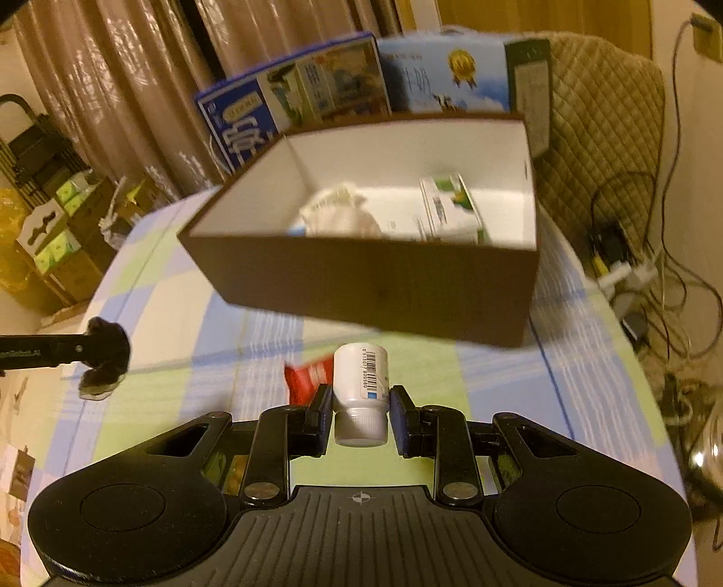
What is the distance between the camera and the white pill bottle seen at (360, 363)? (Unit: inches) Close to 5.6 inches.
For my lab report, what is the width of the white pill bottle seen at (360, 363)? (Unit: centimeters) About 2.2 centimeters.
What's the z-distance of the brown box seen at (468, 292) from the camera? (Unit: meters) The depth is 0.237 meters.
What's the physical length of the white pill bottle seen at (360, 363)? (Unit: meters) It comes to about 0.044 meters.
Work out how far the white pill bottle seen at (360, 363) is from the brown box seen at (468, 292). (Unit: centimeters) Estimated: 12.9 centimeters.
